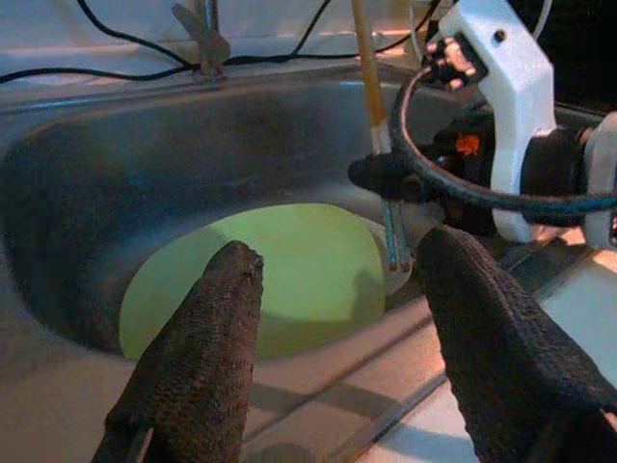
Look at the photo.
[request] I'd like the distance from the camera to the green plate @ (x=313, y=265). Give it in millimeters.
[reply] 337 millimeters
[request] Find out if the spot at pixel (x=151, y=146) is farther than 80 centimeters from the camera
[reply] no
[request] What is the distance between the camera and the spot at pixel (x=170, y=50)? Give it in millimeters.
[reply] 460 millimeters
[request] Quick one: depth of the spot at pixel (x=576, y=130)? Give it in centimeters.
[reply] 17.1 centimeters
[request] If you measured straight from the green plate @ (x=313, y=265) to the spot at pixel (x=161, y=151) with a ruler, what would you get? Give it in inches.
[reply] 8.6 inches
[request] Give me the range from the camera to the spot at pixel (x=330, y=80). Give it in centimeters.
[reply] 50.9 centimeters
